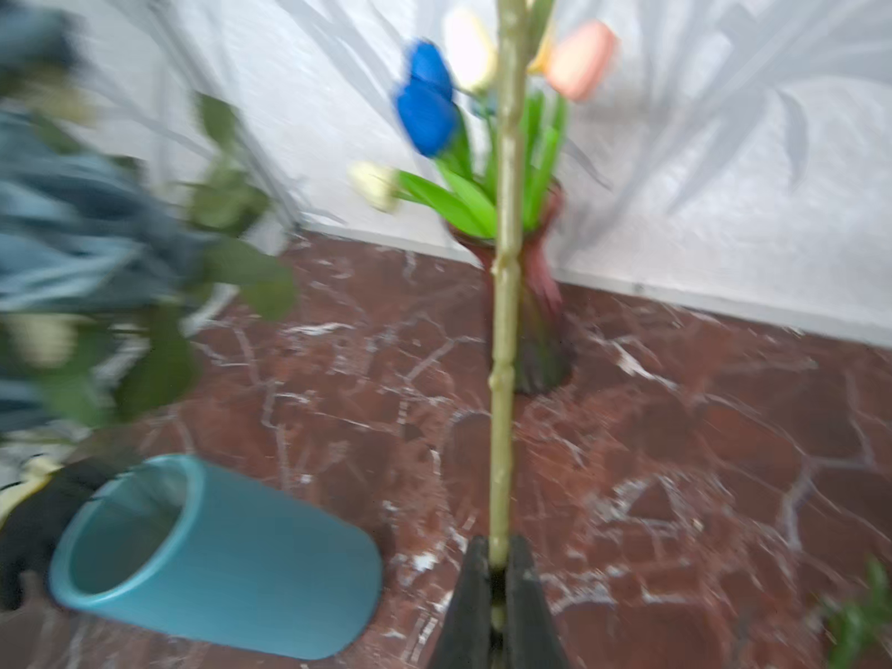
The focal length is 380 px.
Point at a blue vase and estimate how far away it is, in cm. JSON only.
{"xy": [214, 551], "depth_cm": 19.9}
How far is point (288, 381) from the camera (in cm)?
53.0
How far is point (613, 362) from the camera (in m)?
0.45
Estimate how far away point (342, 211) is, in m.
0.73
